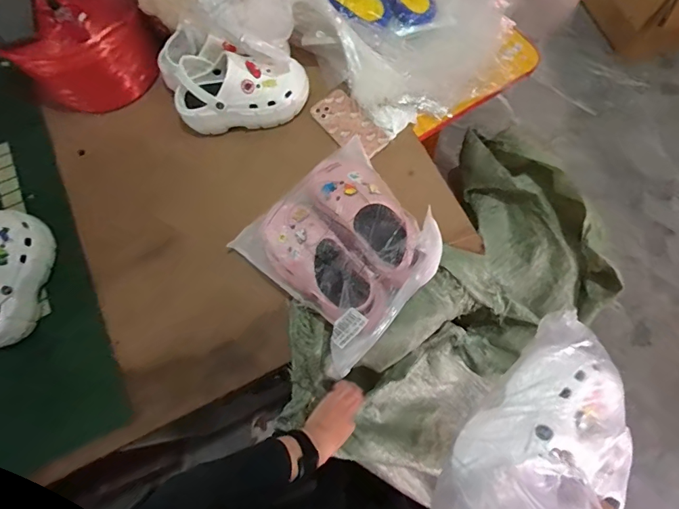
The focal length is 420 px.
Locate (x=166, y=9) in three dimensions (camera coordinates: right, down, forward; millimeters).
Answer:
(-324, -462, 803)

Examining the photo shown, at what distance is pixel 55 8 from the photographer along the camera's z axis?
0.716 m

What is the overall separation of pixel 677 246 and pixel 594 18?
93.7 cm

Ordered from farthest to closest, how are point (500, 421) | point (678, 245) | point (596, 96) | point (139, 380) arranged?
point (596, 96)
point (678, 245)
point (139, 380)
point (500, 421)

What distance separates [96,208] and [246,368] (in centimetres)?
43.6

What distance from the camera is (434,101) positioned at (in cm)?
80.0

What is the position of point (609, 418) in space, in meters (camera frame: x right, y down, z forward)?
(0.301, 0.183, 0.452)

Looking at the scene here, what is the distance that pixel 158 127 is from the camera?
35.16 inches

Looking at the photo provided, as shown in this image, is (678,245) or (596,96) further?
(596,96)

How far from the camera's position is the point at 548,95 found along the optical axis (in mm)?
1483

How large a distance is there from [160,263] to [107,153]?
0.926 feet

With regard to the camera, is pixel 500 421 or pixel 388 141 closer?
pixel 500 421

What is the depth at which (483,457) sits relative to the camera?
1.341ft

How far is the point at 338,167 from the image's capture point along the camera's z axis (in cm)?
70.0

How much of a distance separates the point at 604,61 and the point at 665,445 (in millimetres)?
1319

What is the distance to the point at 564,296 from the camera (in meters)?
0.876

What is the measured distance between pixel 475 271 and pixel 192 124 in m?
0.594

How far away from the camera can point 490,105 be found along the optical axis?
154.2cm

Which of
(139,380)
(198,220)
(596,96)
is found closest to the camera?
(139,380)

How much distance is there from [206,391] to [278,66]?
1.906ft

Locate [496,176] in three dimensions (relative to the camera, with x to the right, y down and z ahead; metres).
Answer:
(0.325, -0.160, 0.849)

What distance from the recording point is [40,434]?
734 mm

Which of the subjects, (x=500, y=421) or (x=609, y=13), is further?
(x=609, y=13)
